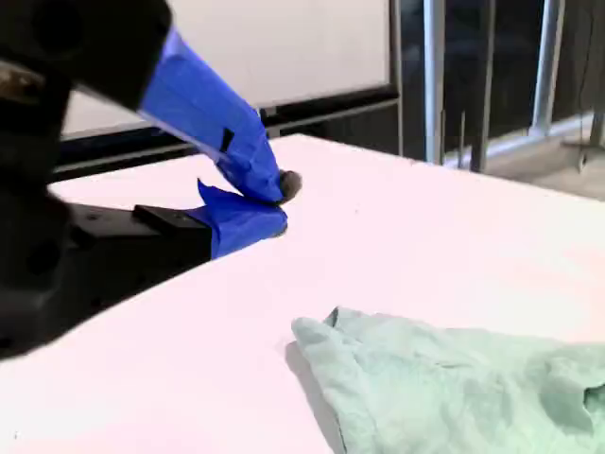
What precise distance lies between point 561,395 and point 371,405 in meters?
0.089

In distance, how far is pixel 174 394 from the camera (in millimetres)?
224

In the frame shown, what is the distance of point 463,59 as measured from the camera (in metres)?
1.280

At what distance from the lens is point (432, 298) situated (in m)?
0.263

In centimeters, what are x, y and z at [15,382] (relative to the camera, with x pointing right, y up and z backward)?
(-20.2, -10.5, -25.7)

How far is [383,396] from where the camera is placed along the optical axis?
0.189m

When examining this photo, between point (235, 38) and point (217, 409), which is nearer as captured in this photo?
point (217, 409)

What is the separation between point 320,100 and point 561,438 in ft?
3.312

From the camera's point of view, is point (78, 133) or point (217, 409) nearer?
point (217, 409)

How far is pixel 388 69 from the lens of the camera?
108.9 centimetres

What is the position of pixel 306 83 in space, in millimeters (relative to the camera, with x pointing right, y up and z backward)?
(4, 410, -1026)

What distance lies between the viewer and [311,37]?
0.992m

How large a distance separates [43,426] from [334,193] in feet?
1.160

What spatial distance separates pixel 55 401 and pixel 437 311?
10.04 inches

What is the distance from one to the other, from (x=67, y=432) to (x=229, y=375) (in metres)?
0.095

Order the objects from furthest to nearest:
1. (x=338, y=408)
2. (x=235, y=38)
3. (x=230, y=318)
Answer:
(x=235, y=38), (x=230, y=318), (x=338, y=408)

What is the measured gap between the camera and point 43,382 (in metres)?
0.252

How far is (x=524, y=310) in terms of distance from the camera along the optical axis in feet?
0.775

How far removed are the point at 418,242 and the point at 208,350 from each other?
198mm

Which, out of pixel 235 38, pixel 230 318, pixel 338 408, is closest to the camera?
pixel 338 408

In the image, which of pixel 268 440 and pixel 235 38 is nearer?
pixel 268 440

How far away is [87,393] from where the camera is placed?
237 mm

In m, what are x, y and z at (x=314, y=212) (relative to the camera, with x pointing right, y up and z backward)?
(0.010, 0.023, -0.426)
